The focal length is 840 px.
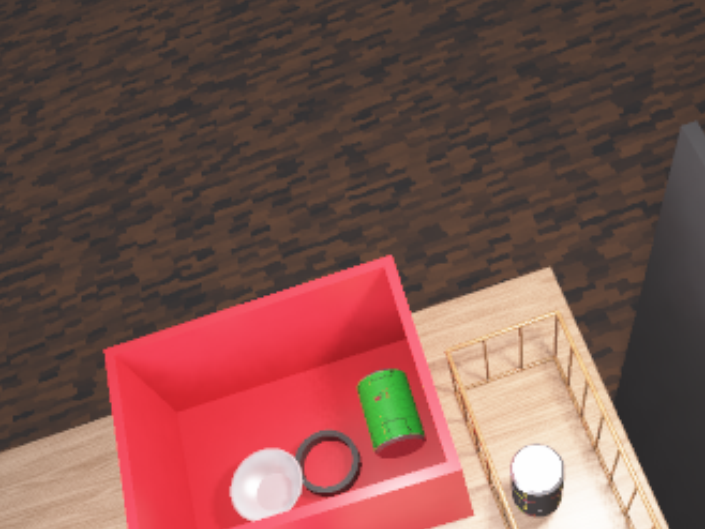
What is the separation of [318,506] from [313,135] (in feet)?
6.029

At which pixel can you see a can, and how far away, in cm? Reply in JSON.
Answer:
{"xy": [536, 480], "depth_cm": 99.9}

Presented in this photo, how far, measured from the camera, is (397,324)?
1.217 metres

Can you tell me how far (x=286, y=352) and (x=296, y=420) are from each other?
0.360 feet

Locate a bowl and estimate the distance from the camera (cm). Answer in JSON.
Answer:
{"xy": [266, 485], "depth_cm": 117.4}

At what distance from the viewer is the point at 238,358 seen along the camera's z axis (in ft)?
3.880

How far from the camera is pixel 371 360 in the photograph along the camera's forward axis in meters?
1.255

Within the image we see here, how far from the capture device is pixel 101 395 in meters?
2.325

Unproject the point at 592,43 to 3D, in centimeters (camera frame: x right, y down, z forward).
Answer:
(71.7, -65.4, 260.8)

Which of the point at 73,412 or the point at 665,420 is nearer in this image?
the point at 665,420

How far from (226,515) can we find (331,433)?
193 mm

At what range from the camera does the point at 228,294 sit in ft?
7.914

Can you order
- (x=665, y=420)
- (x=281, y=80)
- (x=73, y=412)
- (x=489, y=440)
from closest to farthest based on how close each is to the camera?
(x=489, y=440) < (x=665, y=420) < (x=73, y=412) < (x=281, y=80)

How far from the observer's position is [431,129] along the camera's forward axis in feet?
8.418

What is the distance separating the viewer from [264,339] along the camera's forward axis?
115.6 cm

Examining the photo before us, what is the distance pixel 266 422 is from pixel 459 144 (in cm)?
147.7

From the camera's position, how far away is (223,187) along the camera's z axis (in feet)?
8.571

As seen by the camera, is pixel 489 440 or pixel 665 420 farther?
pixel 665 420

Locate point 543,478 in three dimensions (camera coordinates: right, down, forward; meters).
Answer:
(0.232, 0.260, 0.999)
